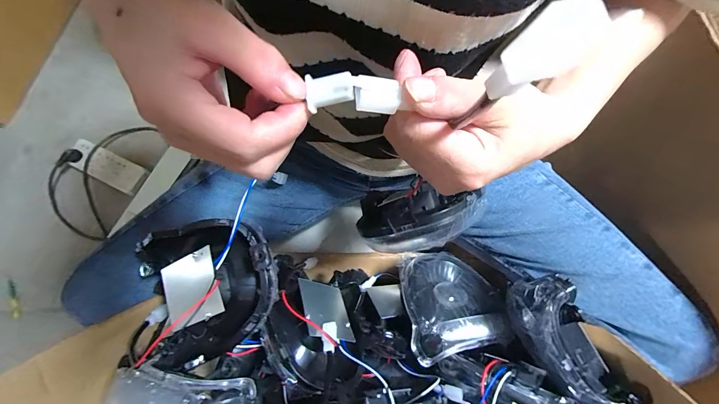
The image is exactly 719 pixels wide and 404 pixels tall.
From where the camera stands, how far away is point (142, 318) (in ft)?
1.149

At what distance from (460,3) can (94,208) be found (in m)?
0.986

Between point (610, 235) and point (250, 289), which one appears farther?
point (610, 235)

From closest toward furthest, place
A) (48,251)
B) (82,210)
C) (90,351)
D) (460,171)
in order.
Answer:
1. (460,171)
2. (90,351)
3. (48,251)
4. (82,210)

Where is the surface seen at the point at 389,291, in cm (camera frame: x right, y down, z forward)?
(4.2, 12.4, 44.8)

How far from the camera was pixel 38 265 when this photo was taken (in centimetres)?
75.8

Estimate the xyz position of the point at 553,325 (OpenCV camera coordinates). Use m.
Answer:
(0.178, 0.113, 0.295)

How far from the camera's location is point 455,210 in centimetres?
25.9

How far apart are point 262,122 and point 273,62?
2.5cm

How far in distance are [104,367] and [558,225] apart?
498 mm

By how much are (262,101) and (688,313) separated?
42.9 cm

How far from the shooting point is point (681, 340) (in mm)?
310

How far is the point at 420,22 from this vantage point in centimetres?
16.3

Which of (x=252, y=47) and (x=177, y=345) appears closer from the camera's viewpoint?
(x=252, y=47)

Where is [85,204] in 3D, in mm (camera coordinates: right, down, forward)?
(-744, 8, 875)

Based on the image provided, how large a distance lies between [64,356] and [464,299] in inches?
16.17

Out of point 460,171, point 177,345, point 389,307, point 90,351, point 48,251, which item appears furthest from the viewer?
point 48,251

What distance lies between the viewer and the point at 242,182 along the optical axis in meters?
0.387

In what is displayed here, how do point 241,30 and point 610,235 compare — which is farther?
point 610,235

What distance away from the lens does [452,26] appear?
0.529 ft

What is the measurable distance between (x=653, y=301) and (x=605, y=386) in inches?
4.06

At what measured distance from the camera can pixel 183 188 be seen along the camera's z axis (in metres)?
0.382

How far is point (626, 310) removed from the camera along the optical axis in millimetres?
324
